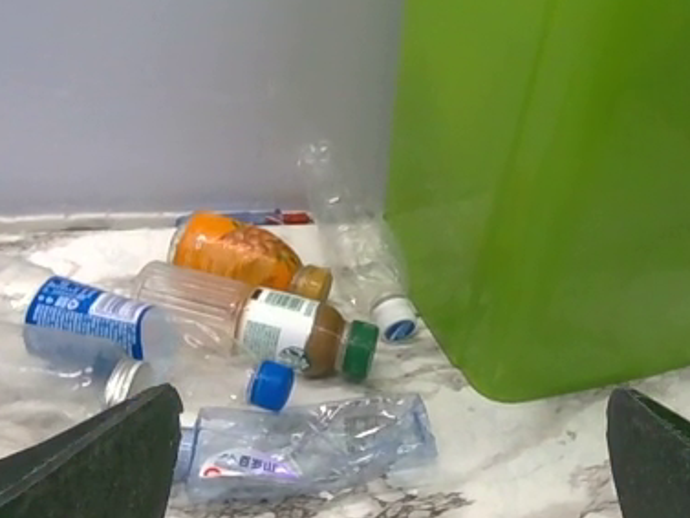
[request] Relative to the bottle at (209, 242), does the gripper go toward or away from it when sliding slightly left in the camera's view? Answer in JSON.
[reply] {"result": "toward"}
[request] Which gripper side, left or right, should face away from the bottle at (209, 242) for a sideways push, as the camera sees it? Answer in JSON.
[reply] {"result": "right"}
